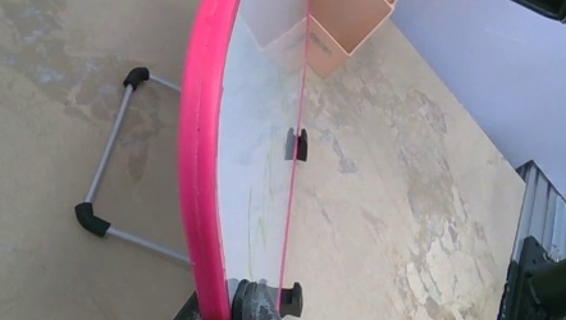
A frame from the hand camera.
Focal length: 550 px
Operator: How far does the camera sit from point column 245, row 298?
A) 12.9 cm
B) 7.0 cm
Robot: A)
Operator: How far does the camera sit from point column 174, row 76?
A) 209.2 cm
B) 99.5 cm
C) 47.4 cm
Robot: C)
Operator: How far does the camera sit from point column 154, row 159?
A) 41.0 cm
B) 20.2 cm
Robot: A)
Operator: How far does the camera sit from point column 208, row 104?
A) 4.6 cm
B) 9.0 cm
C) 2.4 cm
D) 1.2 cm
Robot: B)
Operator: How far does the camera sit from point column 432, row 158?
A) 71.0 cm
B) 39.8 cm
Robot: A)
